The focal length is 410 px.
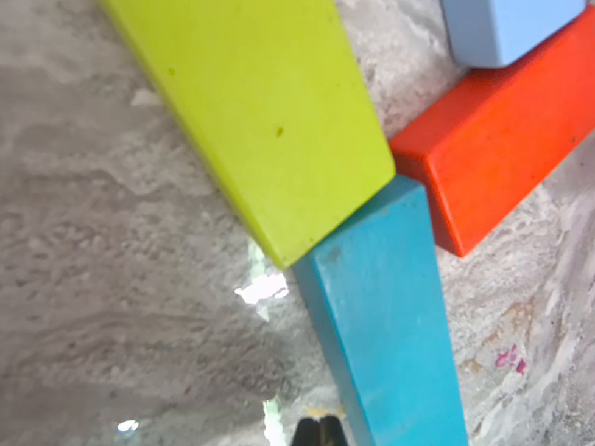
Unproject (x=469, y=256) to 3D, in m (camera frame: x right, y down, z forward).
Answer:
(0.052, 0.009, 0.121)

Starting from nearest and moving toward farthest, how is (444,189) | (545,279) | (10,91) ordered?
(10,91) < (444,189) < (545,279)

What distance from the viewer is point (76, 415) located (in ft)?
0.272

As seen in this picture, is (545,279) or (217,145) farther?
(545,279)

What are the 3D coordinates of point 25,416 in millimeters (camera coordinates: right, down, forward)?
(-49, 33, 79)

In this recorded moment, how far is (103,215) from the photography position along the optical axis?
0.074 m

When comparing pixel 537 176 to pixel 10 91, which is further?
pixel 537 176

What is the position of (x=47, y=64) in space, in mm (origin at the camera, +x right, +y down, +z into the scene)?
(-38, -23, 63)

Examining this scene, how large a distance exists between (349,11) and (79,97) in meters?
0.052

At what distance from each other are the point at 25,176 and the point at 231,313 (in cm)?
4.5

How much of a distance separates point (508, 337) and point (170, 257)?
122 millimetres

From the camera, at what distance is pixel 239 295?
9.1cm

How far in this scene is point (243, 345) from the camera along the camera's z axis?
9.5 centimetres

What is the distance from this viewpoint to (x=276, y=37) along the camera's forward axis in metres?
0.062

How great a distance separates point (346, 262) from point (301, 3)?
0.044 m

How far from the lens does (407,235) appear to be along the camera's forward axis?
0.086m

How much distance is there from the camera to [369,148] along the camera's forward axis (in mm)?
76

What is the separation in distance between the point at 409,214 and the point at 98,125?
60mm

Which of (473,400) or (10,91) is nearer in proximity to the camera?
(10,91)

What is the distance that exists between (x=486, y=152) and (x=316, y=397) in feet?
0.237

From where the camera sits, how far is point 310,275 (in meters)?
0.084

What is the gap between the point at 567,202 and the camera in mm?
136

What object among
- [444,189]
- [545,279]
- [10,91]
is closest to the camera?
[10,91]
